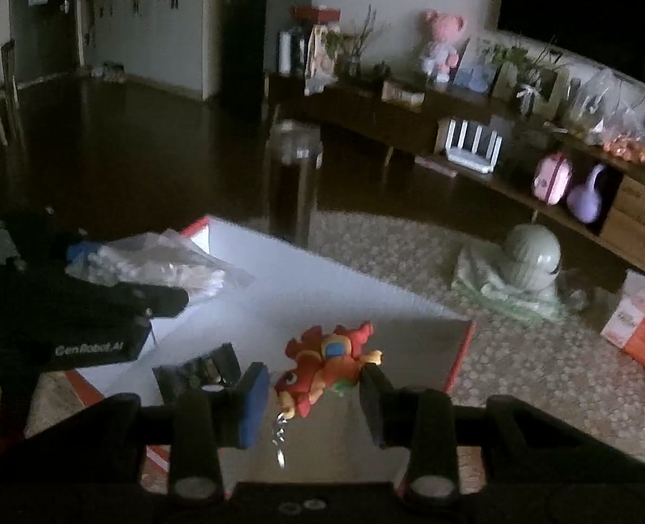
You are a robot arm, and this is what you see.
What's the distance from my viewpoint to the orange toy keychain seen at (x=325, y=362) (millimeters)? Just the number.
151
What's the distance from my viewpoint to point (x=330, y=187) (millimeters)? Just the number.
1833
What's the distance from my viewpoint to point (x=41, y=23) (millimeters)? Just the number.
3272
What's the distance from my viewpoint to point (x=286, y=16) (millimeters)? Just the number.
2142
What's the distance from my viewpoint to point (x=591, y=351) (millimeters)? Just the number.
437
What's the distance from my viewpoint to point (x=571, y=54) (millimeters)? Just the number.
1377
